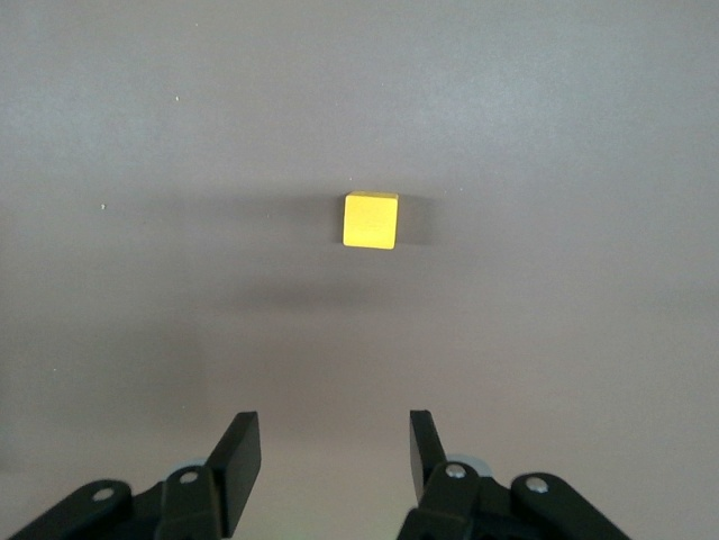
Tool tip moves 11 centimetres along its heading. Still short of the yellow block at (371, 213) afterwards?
yes
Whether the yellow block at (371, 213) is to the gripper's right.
yes
